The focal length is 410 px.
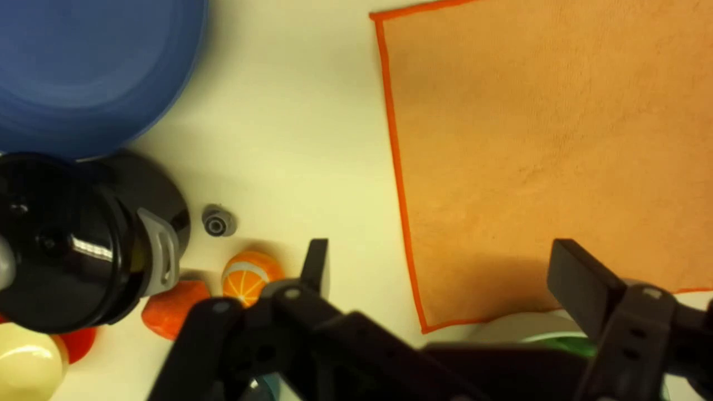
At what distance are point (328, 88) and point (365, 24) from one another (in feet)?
0.179

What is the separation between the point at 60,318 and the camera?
26.6cm

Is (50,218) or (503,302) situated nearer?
(50,218)

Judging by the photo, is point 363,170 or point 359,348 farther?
point 363,170

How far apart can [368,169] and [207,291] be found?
18.2 centimetres

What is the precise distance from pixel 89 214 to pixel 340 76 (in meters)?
0.196

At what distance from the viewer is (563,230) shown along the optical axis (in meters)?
0.350

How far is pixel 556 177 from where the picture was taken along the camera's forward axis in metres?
0.337

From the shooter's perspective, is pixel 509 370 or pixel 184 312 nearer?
pixel 509 370

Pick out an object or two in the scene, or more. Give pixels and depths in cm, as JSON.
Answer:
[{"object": "bowl", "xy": [509, 326], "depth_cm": 32.9}]

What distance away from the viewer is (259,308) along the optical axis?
0.384ft

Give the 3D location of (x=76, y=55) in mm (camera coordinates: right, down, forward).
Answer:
(-215, -111, 312)

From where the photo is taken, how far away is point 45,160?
250 millimetres

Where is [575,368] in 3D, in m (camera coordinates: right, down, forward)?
(0.047, 0.036, 0.088)

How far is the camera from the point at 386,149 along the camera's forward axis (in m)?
0.333

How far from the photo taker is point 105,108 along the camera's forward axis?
32.1 centimetres

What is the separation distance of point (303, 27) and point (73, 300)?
0.804 feet

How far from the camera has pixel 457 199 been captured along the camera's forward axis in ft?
1.125
